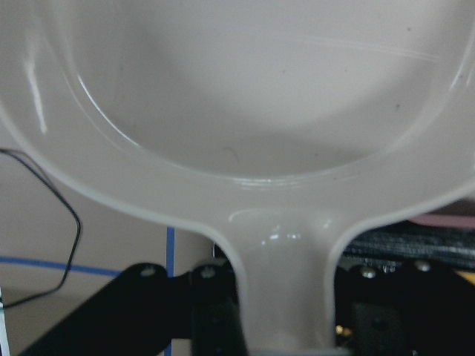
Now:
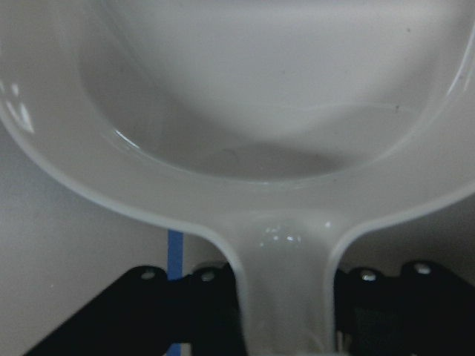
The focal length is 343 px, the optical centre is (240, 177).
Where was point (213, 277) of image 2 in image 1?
on the gripper
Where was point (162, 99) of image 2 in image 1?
out of view
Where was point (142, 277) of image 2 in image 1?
on the gripper
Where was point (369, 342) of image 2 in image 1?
on the gripper
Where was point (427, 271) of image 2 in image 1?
on the gripper
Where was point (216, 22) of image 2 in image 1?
out of view
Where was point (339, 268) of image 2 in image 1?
on the gripper
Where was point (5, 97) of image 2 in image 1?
out of view
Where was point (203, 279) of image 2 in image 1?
on the gripper
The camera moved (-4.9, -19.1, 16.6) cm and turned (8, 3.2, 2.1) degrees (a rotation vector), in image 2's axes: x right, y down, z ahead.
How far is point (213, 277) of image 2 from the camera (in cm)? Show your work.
Match in image 1: it moves with the camera, so can't triangulate
Estimated depth: about 11.1 cm
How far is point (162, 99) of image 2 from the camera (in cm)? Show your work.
Match in image 1: out of view, so can't triangulate
Estimated depth: about 17.9 cm
